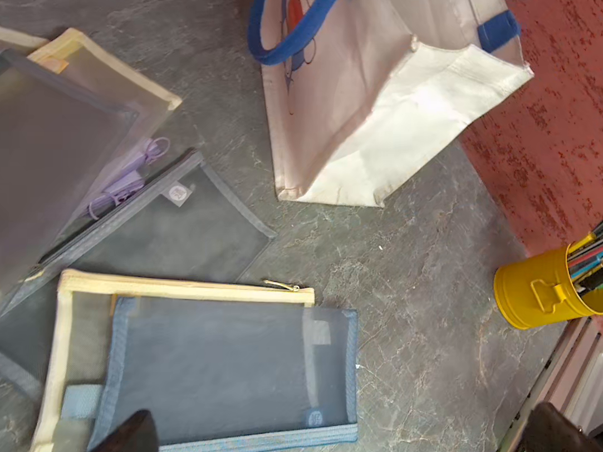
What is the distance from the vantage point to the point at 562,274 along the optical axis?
44.0cm

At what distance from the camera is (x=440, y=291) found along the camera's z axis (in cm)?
49.1

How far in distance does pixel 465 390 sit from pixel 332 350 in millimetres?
193

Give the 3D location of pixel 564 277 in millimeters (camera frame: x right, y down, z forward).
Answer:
(331, 61, 438)

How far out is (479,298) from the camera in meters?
0.516

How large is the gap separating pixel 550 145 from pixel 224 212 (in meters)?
0.525

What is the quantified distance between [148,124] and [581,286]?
0.540 metres

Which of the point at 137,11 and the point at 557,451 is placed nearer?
the point at 557,451

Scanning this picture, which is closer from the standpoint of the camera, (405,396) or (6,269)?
(6,269)

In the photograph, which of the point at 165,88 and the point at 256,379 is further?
the point at 165,88

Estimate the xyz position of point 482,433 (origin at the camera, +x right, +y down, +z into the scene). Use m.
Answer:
(0.222, 0.237, 0.443)

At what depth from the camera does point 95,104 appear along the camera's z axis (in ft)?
1.140

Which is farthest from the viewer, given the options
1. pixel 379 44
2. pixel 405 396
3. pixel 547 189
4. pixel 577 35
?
pixel 547 189

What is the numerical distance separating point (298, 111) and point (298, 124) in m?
0.013

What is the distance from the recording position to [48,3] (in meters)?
0.403

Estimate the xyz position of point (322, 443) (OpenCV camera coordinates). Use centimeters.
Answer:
(2.2, 19.4, 36.3)

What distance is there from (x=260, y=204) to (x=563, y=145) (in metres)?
0.491

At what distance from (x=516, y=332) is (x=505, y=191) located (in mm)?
250

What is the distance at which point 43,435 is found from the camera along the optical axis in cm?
28.4

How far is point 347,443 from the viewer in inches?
14.81

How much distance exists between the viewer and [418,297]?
1.554 feet

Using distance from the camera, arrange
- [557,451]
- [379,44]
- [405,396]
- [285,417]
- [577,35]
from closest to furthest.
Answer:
[557,451], [379,44], [285,417], [405,396], [577,35]

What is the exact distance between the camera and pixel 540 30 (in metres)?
0.521
